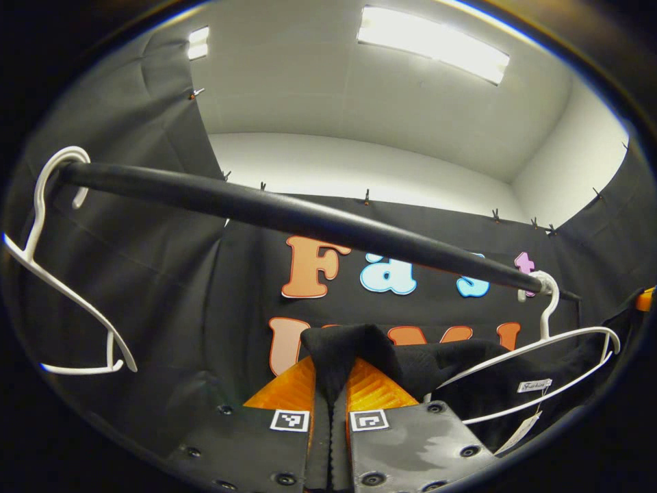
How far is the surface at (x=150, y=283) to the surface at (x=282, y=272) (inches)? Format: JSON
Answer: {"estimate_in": 19.3}
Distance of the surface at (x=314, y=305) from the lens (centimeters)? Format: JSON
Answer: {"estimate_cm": 73.9}
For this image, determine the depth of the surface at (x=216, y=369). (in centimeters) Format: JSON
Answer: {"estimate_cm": 62.5}
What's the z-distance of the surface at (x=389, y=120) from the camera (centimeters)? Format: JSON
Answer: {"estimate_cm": 163.1}
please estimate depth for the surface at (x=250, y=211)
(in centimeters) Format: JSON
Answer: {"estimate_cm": 8.5}
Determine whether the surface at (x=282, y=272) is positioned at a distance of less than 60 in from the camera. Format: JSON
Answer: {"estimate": true}
